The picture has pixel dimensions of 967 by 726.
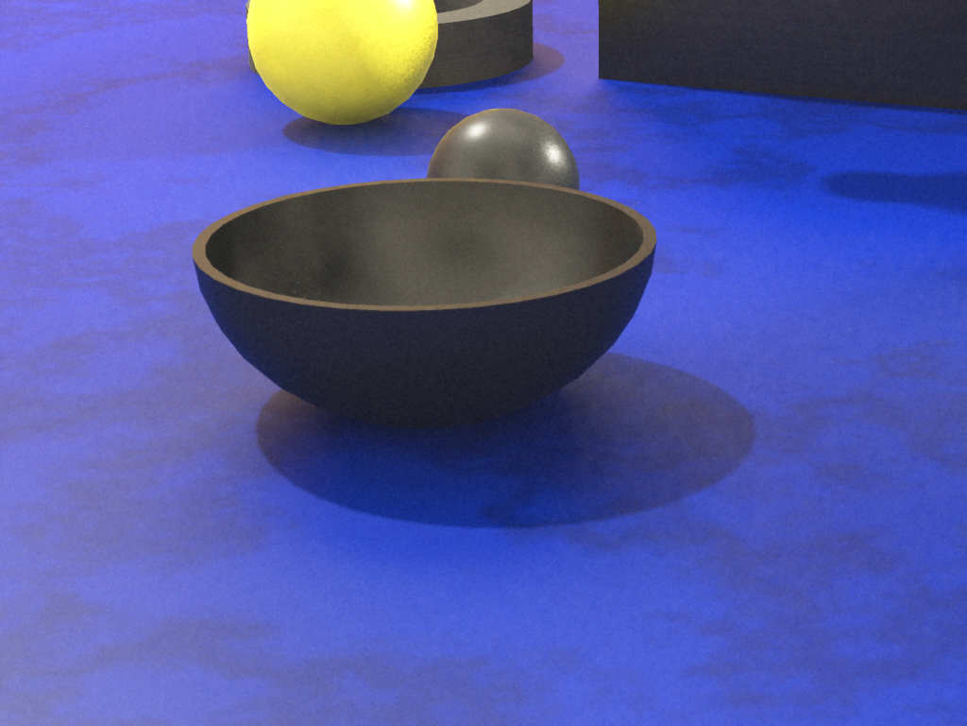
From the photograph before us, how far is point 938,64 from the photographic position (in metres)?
0.772

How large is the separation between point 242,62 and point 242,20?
3.63 inches

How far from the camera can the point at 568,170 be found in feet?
1.957

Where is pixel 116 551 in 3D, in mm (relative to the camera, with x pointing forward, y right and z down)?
(435, -73, 37)

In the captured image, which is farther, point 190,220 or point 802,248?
point 190,220

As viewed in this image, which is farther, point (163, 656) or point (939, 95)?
point (939, 95)

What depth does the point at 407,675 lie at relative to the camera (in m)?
0.382

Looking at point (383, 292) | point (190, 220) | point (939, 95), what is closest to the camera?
point (383, 292)

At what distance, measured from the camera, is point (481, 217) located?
0.550m

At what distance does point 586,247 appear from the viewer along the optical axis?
53.3cm

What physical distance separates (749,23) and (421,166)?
0.514 feet

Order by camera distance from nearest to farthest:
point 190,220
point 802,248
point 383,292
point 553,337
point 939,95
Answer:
point 553,337 → point 383,292 → point 802,248 → point 190,220 → point 939,95

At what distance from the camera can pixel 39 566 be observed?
1.407 ft

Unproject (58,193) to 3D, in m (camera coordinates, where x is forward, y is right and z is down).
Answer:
(0.695, -0.135, -0.054)

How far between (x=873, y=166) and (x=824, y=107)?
85 millimetres

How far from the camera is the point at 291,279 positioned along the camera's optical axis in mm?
536

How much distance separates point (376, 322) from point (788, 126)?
335 mm

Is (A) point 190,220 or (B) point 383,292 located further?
(A) point 190,220

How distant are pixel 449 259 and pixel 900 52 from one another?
0.944 ft

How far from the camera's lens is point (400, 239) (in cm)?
55.1

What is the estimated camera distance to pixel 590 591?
41.2 cm

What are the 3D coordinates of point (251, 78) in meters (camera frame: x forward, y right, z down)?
(0.849, -0.090, -0.110)

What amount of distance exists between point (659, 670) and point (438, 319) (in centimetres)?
10.4
